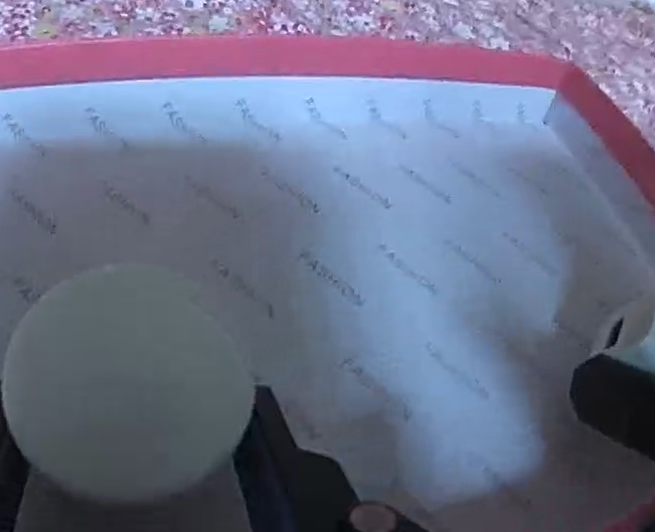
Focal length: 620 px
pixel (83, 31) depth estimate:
233 millimetres
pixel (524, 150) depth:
253 millimetres
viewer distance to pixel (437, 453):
153 millimetres
